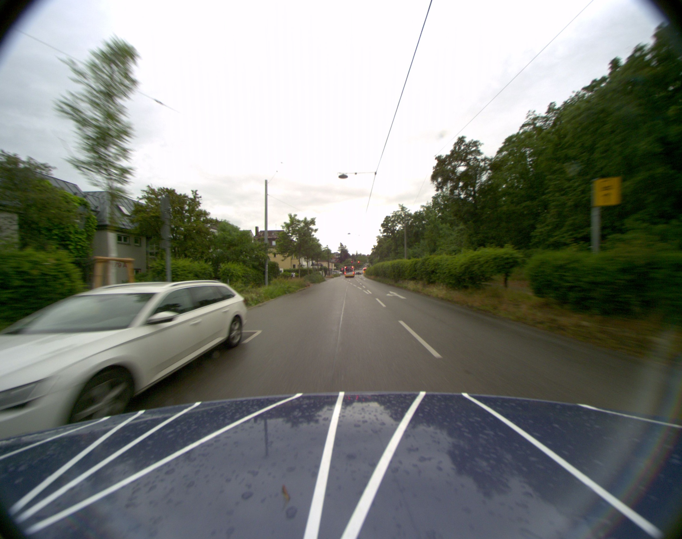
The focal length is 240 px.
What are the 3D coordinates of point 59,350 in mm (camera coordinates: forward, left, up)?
(2563, 3029, -838)

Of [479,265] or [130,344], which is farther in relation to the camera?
[479,265]

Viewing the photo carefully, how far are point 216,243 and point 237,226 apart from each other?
2.61 m

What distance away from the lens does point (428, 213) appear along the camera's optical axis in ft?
156

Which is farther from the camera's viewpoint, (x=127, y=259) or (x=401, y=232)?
(x=401, y=232)

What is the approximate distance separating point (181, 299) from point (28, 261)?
6.82 m

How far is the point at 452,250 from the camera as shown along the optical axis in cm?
2654

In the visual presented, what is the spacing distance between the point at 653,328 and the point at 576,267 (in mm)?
1662

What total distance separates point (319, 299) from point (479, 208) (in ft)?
45.6

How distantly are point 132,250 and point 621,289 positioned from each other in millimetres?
29631

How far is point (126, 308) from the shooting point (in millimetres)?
3246

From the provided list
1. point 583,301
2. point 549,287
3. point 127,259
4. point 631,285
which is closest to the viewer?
point 631,285

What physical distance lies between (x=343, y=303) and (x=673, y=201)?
14.1 m

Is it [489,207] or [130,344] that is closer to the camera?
[130,344]

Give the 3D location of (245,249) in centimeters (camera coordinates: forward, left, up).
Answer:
(2173, 878, 203)

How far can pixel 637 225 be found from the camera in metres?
10.1

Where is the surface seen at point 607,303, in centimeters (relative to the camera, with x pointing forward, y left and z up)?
(494, -547, -65)

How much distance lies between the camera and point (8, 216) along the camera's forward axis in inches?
537

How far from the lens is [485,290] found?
1021 centimetres

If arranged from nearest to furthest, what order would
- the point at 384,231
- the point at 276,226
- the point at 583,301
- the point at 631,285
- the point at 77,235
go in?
1. the point at 631,285
2. the point at 583,301
3. the point at 77,235
4. the point at 384,231
5. the point at 276,226

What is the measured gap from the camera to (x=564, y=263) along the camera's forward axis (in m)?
6.01

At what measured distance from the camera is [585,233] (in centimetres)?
1261

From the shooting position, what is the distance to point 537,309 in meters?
6.99
